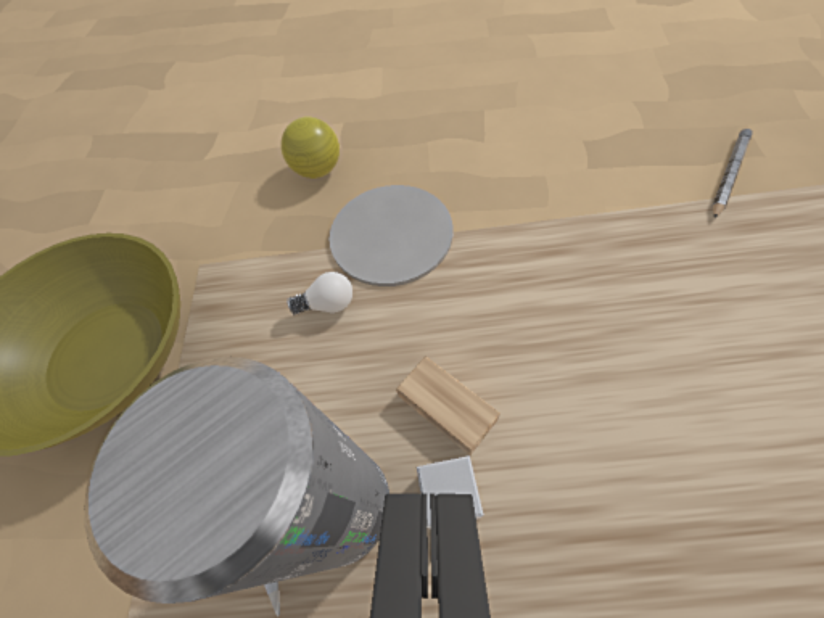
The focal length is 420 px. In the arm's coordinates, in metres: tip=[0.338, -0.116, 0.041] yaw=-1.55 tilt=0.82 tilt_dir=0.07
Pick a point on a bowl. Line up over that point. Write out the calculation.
Bowl: at (81, 337)
Where the gripper would land, going straight down: (433, 508)
Gap right in the image ≈ -0.226 m
Gap up in the image ≈ 0.101 m
Image right, in the arm's axes = (cos(yaw), sin(yaw)) = (cos(-1.55), sin(-1.55)) = (0.021, -1.000)
Image up, in the arm's axes = (-sin(yaw), cos(yaw)) = (1.000, 0.021)
Move = gap right × image right + gap up × image up = -0.226 × (0.021, -1.000) + 0.101 × (1.000, 0.021) = (0.096, 0.228) m
New position = tip + move = (0.338, -0.116) + (0.096, 0.228) = (0.434, 0.112) m
Distance to move = √(0.096² + 0.228²) = 0.247 m
Lined up already (within 0.02 m)? 0.247 ≥ 0.02, so no
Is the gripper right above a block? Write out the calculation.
Block: at (449, 480)
Where the gripper would land, going straight down: (433, 508)
Gap right in the image ≈ 0.007 m
Gap up in the image ≈ 0.011 m
Image right, in the arm's axes = (cos(yaw), sin(yaw)) = (cos(-1.55), sin(-1.55)) = (0.021, -1.000)
Image up, in the arm's axes = (-sin(yaw), cos(yaw)) = (1.000, 0.021)
Move = gap right × image right + gap up × image up = 0.007 × (0.021, -1.000) + 0.011 × (1.000, 0.021) = (0.011, -0.007) m
New position = tip + move = (0.338, -0.116) + (0.011, -0.007) = (0.349, -0.123) m
Distance to move = √(0.011² + (-0.007)²) = 0.013 m
Lined up (within 0.02 m)? 0.013 < 0.02, so yes
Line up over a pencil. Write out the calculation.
Pencil: at (731, 171)
Where the gripper would land, going straight down: (433, 508)
Gap right in the image ≈ 0.203 m
Gap up in the image ≈ 0.204 m
Image right, in the arm's axes = (cos(yaw), sin(yaw)) = (cos(-1.55), sin(-1.55)) = (0.021, -1.000)
Image up, in the arm's axes = (-sin(yaw), cos(yaw)) = (1.000, 0.021)
Move = gap right × image right + gap up × image up = 0.203 × (0.021, -1.000) + 0.204 × (1.000, 0.021) = (0.208, -0.199) m
New position = tip + move = (0.338, -0.116) + (0.208, -0.199) = (0.546, -0.315) m
Distance to move = √(0.208² + (-0.199)²) = 0.288 m
Lined up already (within 0.02 m)? 0.288 ≥ 0.02, so no
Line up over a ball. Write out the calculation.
Ball: at (309, 147)
Where the gripper would land, going straight down: (433, 508)
Gap right in the image ≈ -0.081 m
Gap up in the image ≈ 0.228 m
Image right, in the arm's axes = (cos(yaw), sin(yaw)) = (cos(-1.55), sin(-1.55)) = (0.021, -1.000)
Image up, in the arm's axes = (-sin(yaw), cos(yaw)) = (1.000, 0.021)
Move = gap right × image right + gap up × image up = -0.081 × (0.021, -1.000) + 0.228 × (1.000, 0.021) = (0.226, 0.086) m
New position = tip + move = (0.338, -0.116) + (0.226, 0.086) = (0.564, -0.030) m
Distance to move = √(0.226² + 0.086²) = 0.242 m
Lined up already (within 0.02 m)? 0.242 ≥ 0.02, so no
